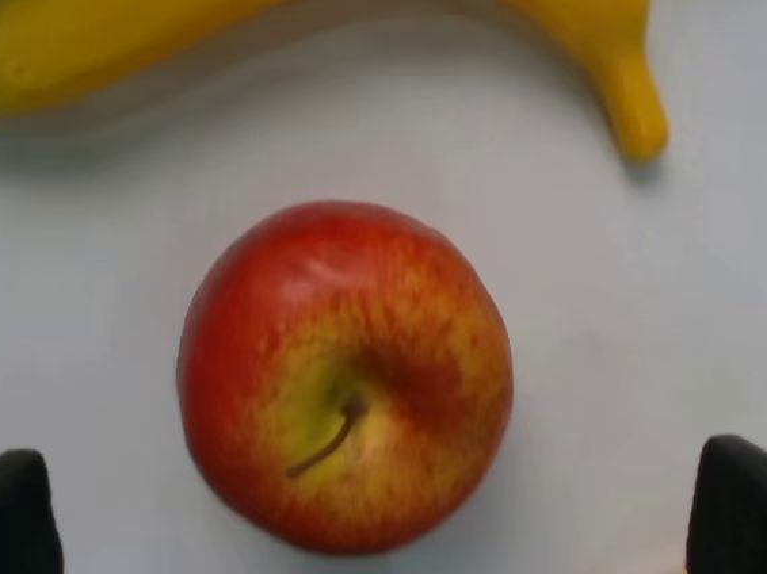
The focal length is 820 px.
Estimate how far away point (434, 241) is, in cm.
18.7
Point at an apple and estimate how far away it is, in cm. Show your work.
Pixel: (346, 374)
Endpoints: (260, 527), (427, 226)
Apparent size = √((427 − 260)² + (527 − 226)²) = 344 px
Physical size ≈ 7.5 cm
Depth = focal length × physical size / apparent size = 820 × 7.5 / 344 = 17.9 cm
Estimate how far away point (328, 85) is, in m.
0.235
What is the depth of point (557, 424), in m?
0.263
